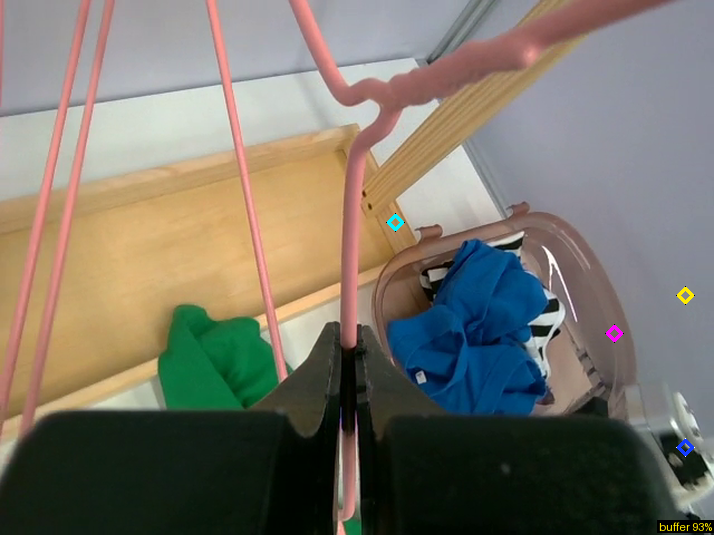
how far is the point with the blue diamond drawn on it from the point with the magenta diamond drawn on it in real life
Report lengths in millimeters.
497 mm
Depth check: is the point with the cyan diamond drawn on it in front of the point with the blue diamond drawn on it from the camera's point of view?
no
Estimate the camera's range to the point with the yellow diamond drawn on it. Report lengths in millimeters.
663 mm
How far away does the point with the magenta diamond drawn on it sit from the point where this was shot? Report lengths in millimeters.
687 mm
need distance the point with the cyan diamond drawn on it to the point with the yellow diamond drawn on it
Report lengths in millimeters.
463 mm
